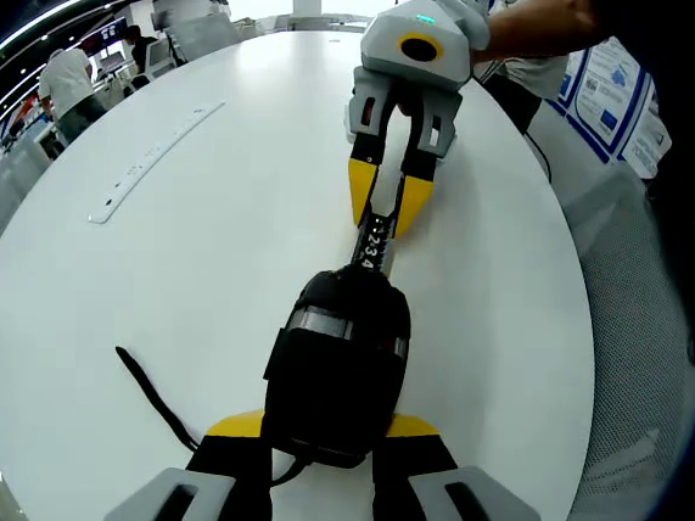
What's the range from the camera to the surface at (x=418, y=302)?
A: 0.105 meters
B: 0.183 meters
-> B
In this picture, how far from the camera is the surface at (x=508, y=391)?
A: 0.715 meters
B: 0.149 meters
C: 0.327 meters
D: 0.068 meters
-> B
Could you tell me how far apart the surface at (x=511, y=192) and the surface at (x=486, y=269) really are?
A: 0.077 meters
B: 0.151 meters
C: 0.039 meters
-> B
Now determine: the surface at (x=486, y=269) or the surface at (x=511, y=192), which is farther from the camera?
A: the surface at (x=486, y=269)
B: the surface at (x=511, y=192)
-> B
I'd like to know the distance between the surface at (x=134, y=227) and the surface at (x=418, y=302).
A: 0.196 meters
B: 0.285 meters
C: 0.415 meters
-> B
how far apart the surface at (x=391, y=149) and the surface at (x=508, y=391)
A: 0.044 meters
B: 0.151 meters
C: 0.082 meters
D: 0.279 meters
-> D
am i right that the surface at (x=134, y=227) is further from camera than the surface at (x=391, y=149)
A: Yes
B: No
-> B
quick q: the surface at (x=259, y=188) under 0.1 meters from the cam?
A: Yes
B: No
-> B
